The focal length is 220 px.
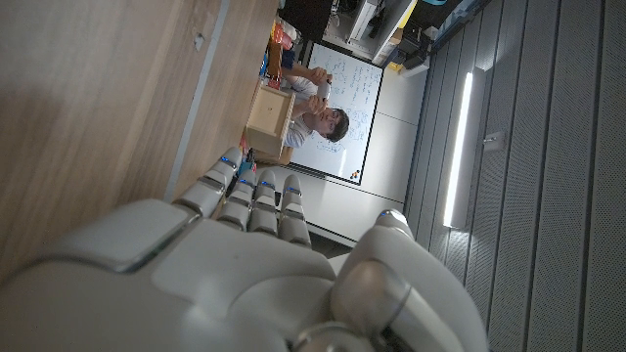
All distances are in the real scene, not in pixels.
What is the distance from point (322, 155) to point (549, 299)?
1.645 meters

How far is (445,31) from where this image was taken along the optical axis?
2.360m

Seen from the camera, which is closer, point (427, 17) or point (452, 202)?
point (452, 202)

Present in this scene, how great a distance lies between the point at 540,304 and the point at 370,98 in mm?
1826

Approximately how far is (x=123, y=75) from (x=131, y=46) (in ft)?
0.062

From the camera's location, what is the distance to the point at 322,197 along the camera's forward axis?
229.5cm

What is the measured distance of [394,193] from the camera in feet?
7.880

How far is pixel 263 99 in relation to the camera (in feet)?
2.030

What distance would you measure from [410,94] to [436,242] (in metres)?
1.576

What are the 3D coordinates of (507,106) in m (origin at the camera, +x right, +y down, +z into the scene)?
(1.424, -0.500, 1.555)

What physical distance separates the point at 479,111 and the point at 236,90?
208.1 centimetres

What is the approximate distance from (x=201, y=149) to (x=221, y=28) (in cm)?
14.3

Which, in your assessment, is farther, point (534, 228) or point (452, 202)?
point (452, 202)

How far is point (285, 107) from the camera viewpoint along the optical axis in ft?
2.070

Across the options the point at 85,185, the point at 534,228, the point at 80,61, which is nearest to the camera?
the point at 80,61

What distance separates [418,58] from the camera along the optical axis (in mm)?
2222

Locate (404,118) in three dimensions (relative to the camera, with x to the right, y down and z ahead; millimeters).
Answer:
(1103, -666, 2495)

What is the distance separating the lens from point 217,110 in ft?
1.061

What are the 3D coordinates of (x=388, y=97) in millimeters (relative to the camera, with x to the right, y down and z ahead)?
(920, -893, 2488)

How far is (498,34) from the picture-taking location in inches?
70.43

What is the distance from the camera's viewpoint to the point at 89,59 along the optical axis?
4.72 inches

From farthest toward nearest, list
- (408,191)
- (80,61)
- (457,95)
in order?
(408,191)
(457,95)
(80,61)
